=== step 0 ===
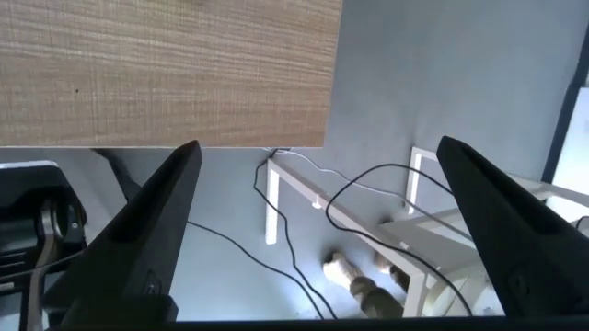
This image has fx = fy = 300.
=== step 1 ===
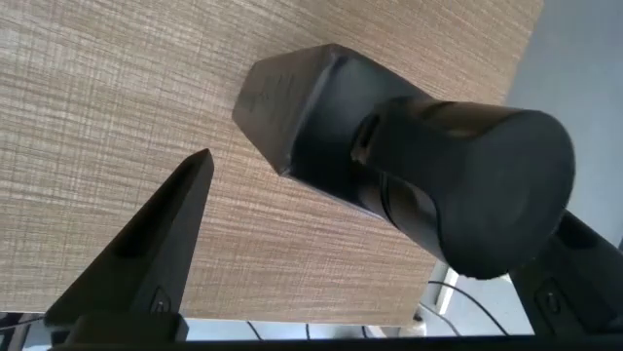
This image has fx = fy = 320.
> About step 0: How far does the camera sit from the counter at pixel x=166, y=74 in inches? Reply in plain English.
Estimated at 9.0 inches.
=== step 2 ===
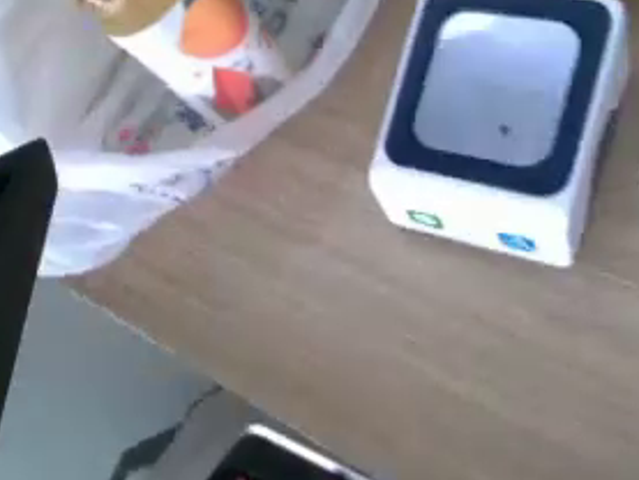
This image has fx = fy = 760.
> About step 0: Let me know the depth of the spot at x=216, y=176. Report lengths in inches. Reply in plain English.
The camera is 39.1 inches from the spot at x=216, y=176.
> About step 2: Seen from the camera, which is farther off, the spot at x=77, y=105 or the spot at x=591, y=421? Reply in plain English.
The spot at x=77, y=105, it's more distant.
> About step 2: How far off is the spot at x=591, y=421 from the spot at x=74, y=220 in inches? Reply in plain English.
Looks like 11.0 inches.
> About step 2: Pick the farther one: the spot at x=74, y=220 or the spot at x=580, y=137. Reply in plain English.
It's the spot at x=74, y=220.
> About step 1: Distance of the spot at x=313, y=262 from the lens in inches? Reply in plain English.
Approximately 8.2 inches.
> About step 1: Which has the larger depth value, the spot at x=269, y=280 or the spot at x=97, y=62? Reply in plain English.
That would be the spot at x=269, y=280.
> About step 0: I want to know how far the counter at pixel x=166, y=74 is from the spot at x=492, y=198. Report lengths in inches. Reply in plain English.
8.8 inches
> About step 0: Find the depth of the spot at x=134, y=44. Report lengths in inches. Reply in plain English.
8.3 inches.
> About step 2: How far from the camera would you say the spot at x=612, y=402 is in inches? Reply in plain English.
It's about 13.5 inches away.
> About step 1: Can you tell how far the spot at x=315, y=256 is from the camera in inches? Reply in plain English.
Its depth is about 8.1 inches.
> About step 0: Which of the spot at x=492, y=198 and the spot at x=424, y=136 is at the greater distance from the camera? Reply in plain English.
Probably the spot at x=424, y=136.
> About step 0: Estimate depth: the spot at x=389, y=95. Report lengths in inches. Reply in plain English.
Looks like 50.1 inches.
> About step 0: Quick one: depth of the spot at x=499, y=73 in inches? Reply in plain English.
Its depth is about 61.0 inches.
